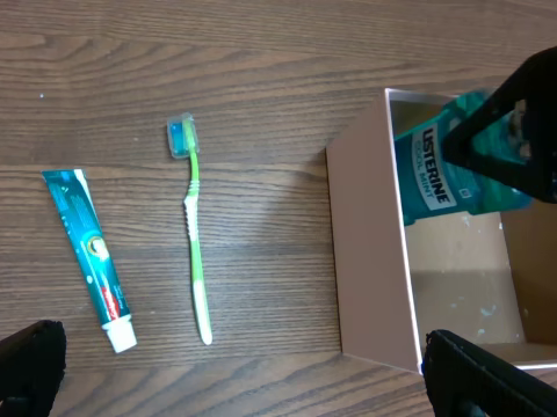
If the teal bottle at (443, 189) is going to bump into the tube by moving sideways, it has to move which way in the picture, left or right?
left
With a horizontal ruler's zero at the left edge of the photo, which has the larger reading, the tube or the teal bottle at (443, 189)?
the teal bottle
